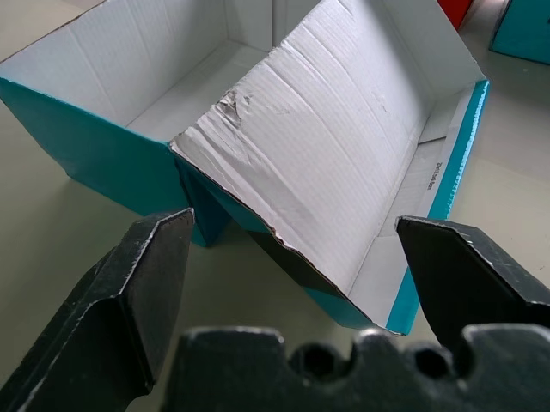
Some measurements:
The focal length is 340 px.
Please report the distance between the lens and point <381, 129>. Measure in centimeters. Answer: Roughly 24.1 cm
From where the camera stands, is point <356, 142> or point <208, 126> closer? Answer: Point <208, 126>
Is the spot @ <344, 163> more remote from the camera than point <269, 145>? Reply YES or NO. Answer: YES
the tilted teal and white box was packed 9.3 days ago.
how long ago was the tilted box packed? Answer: 9.3 days ago
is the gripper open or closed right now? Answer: the gripper is open, with a wide gap between its two black jaws.
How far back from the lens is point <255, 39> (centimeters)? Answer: Roughly 34.1 cm
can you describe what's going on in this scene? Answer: two open cardboard boxes, teal on the outside and white on the inside, sit on a plain beige-grey surface, with the nearer one tilted against the other and a bit worn along its edge. black gripper jaws reach in from the bottom of the view. bits of something red and another teal item show at the top right.
